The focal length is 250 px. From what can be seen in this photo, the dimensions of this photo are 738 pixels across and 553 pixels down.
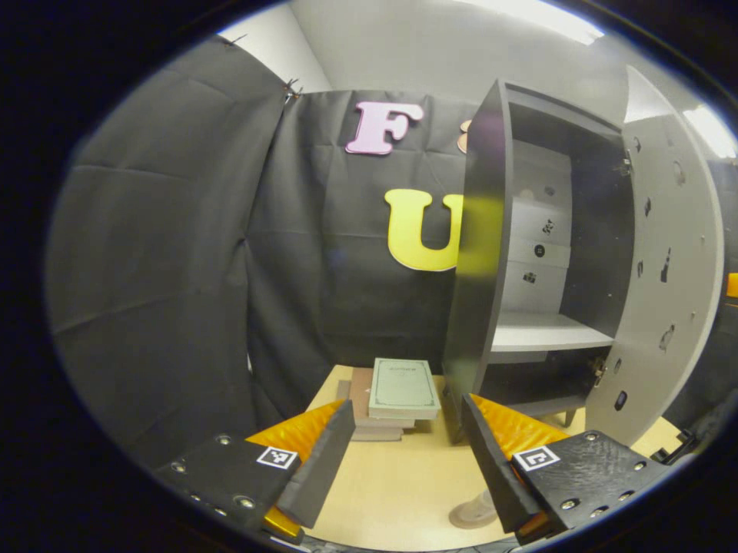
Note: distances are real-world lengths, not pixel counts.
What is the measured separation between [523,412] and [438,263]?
62.5 centimetres

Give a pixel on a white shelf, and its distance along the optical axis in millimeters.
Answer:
(544, 335), 450 millimeters

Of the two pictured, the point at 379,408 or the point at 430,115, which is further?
the point at 430,115

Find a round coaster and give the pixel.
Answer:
[470,515]

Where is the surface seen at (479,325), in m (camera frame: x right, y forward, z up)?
(0.219, 0.446, -0.112)

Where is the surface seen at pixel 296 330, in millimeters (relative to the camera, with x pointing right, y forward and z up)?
(-292, 920, -238)

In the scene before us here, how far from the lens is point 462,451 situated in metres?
0.450

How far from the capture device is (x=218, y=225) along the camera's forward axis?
705 mm

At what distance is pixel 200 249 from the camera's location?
65.0cm

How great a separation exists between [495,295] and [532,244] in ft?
1.355

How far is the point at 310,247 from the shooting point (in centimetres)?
89.3

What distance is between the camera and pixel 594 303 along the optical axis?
1.527 ft

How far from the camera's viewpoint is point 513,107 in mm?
356

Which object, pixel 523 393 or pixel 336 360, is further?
pixel 336 360

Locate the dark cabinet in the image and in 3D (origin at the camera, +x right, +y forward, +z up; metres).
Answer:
(483, 254), at (0.237, 0.471, 0.053)

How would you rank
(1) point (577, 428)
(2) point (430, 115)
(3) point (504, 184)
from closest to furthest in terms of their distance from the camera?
(3) point (504, 184), (1) point (577, 428), (2) point (430, 115)

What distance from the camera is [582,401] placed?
385 millimetres

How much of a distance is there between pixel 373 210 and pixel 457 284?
43.7 centimetres

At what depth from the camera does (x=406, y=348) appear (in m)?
0.916

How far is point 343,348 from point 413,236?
55.9 centimetres
